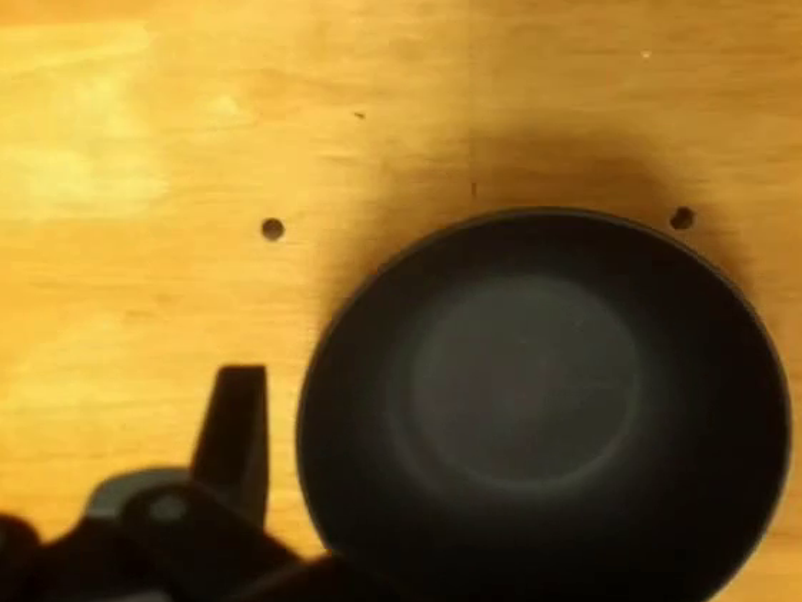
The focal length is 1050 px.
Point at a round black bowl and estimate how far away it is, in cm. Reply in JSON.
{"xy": [542, 412], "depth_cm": 43.3}
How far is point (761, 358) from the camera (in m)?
0.356
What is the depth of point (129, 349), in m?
0.446
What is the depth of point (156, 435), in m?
0.456
